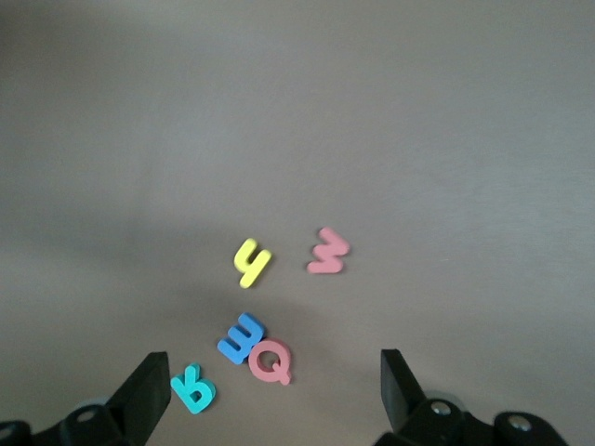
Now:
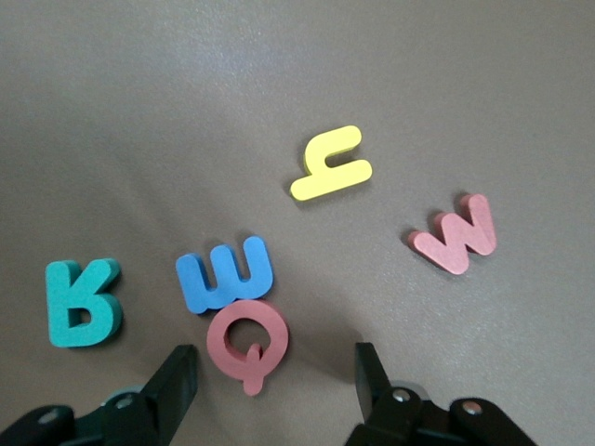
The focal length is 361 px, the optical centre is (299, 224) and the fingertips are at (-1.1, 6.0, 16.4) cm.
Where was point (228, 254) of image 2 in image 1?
[235, 329]
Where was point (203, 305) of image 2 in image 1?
[240, 358]
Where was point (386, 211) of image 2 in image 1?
[291, 261]
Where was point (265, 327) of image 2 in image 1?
[272, 351]
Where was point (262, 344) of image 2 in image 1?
[277, 358]
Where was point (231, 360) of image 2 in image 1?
[268, 374]
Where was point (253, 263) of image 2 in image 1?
[247, 326]
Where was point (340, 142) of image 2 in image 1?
[248, 249]
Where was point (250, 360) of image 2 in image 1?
[276, 369]
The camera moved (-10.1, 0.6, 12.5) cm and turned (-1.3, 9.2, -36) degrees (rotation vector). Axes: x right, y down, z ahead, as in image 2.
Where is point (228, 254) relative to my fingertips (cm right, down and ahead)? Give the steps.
In image 1: (235, 329)
Lens distortion: small
Corrected for the turn = (235, 329) rotated by (1.3, -9.2, 36) degrees = (127, 248)
Disparity in x = 127 − 228 = -101 px
Pixels from centre = 127 − 299 = -172 px
Depth = (focal length × move right − pixels from centre × move ahead) / disparity = (361 × (-10.1) − (-172) × 12.5) / (-101) = (-3646.1 − (-2150)) / (-101) = -1496.1 / (-101) = 14.8 cm
Right of the camera = (x − centre x) × depth / focal length = (228 − 299) × 14.8 / 361 = -2.9 cm
Down from the camera = (y − centre y) × depth / focal length = (254 − 224) × 14.8 / 361 = 1.2 cm
Offset = (right, down, depth) − fingertips = (-2.9, 1.2, 14.8) − (-1.1, 6.0, 16.4) = (-1.8, -4.8, -1.6) cm
If I closed now, would that point be between the fingertips? no
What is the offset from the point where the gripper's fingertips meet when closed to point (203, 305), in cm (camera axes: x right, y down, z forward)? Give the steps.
In image 1: (240, 358)
Lens distortion: small
Corrected for the turn = (240, 358) rotated by (1.3, -9.2, 36) degrees = (113, 275)
Disparity in x = 113 − 203 = -90 px
Pixels from centre = 113 − 299 = -186 px
Depth = (focal length × move right − pixels from centre × move ahead) / disparity = (361 × (-10.1) − (-186) × 12.5) / (-90) = (-3646.1 − (-2325)) / (-90) = -1321.1 / (-90) = 14.7 cm
Right of the camera = (x − centre x) × depth / focal length = (203 − 299) × 14.7 / 361 = -3.9 cm
Down from the camera = (y − centre y) × depth / focal length = (305 − 224) × 14.7 / 361 = 3.3 cm
Offset = (right, down, depth) − fingertips = (-3.9, 3.3, 14.7) − (-1.1, 6.0, 16.4) = (-2.8, -2.7, -1.7) cm
If I closed now, would that point be between the fingertips? no
